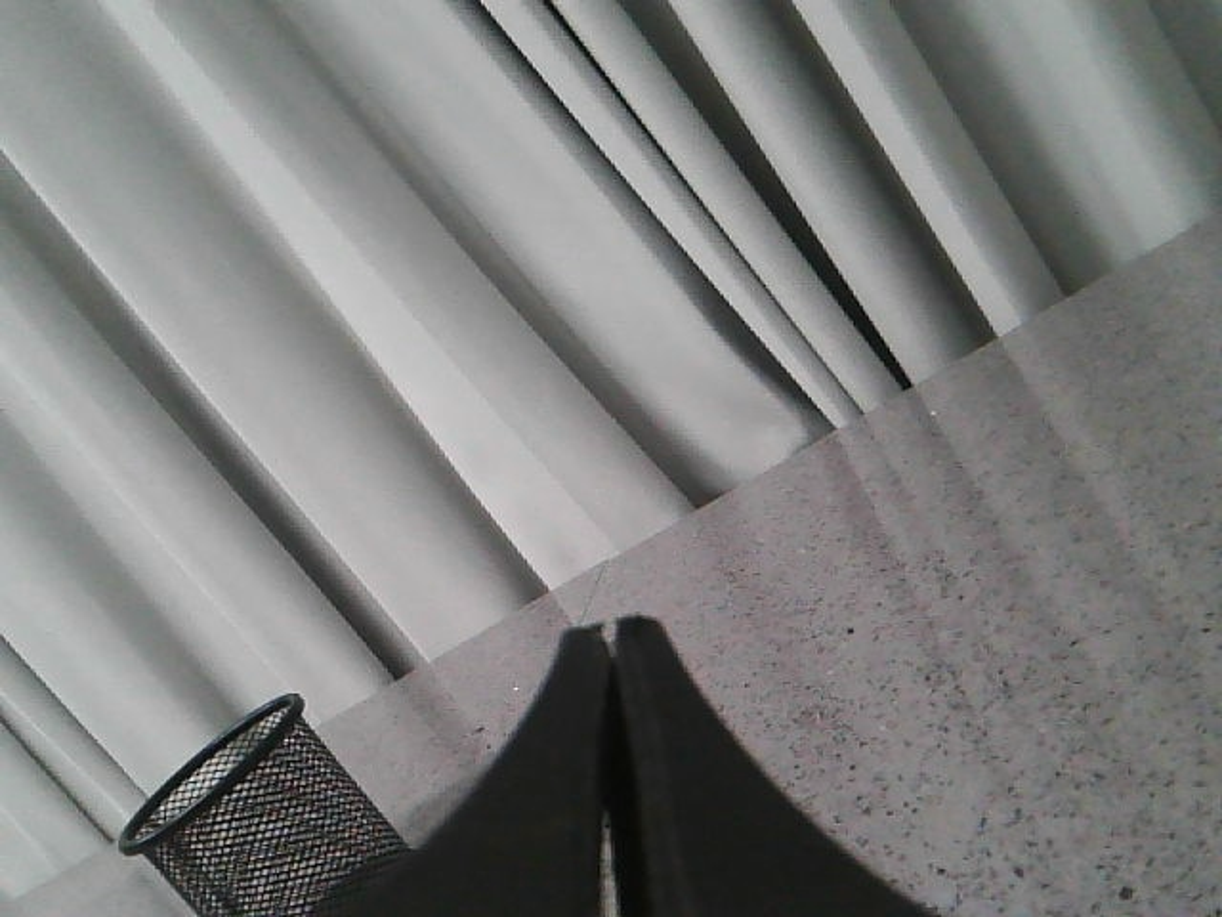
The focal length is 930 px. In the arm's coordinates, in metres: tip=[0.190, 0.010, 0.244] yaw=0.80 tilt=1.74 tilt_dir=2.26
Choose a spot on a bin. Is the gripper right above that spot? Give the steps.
Bin: at (258, 824)
Where the gripper would land: below the image
Offset right in the image ≈ -0.219 m
Offset up in the image ≈ 0.250 m
Image right, in the arm's axes = (cos(yaw), sin(yaw)) = (cos(0.80), sin(0.80)) = (0.697, 0.717)
Image up, in the arm's axes = (-sin(yaw), cos(yaw)) = (-0.717, 0.697)
Move = offset right · image right + offset up · image up = -0.219 · (0.697, 0.717) + 0.250 · (-0.717, 0.697) = (-0.332, 0.017) m
Goal = tip + move = (0.190, 0.010) + (-0.332, 0.017) = (-0.142, 0.027) m
Distance to move = √((-0.332)² + 0.017²) = 0.332 m
Lined up (within 0.02 m)? 0.332 ≥ 0.02, so no
